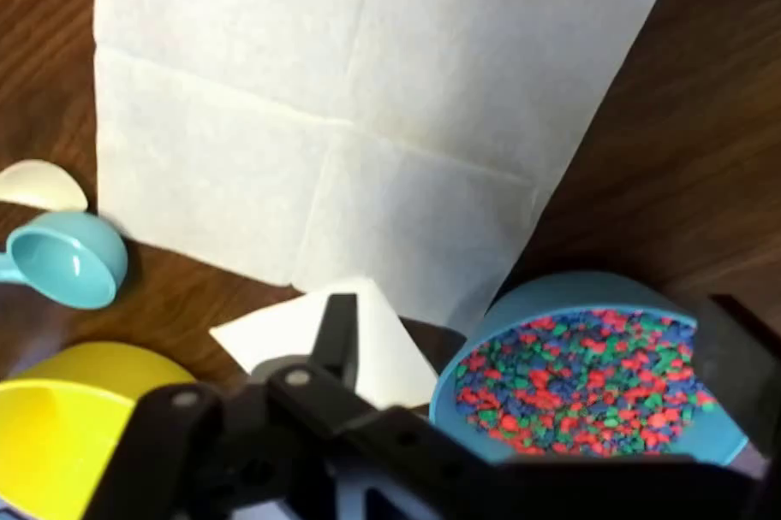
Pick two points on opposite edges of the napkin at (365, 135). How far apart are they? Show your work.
Physical size ~ 25.3 cm
Opposite edges: (97, 135), (583, 135)
Size in the image = 583 - 97 = 486 px
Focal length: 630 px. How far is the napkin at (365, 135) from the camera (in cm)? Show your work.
Depth = focal length * physical size / size in the image = 630 * 25.3 / 486 = 32.8 cm
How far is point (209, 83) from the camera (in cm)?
31.2
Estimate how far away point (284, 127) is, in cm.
32.3
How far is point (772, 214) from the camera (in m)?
0.333
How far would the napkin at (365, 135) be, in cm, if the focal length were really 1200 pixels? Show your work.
Depth = focal length * physical size / size in the image = 1200 * 25.3 / 486 = 62.5 cm
